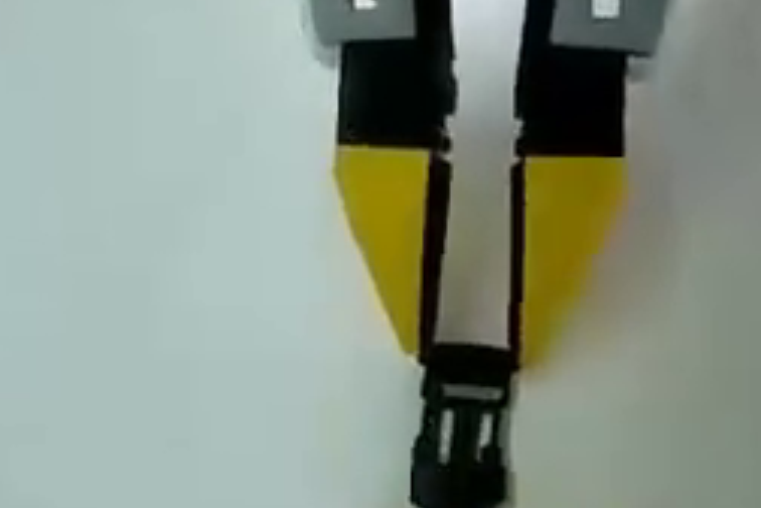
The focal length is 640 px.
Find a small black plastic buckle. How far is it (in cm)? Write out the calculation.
Position in the image: (460, 479)
Opposite edges: (411, 471), (508, 474)
Span in the image = sqrt((508 - 411)^2 + (474 - 471)^2) = 97 px
Actual span ≈ 2.2 cm
Distance from the camera = focal length * actual span / span in the image = 640 * 2.2 / 97 = 14.5 cm
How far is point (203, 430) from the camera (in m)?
0.152
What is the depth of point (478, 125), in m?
0.204
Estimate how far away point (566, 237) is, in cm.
13.8
